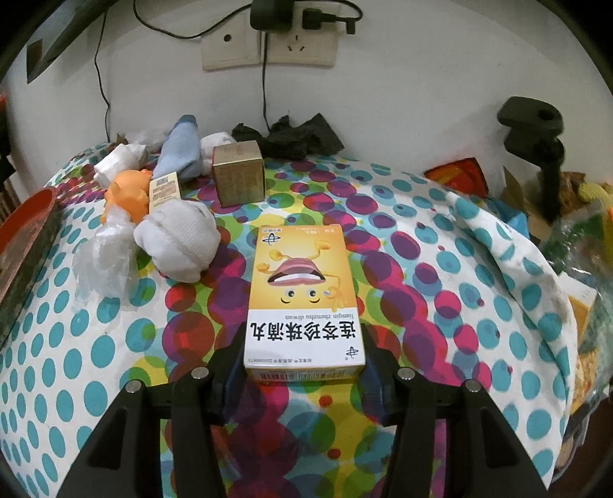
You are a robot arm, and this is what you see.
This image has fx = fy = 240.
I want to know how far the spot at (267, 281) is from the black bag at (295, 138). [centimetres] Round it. 20 centimetres
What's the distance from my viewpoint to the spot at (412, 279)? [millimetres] 157 millimetres
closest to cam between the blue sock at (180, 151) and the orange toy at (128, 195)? the orange toy
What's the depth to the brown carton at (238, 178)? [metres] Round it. 0.18 metres
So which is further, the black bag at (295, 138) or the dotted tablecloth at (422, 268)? the black bag
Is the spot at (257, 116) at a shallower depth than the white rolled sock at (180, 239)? no
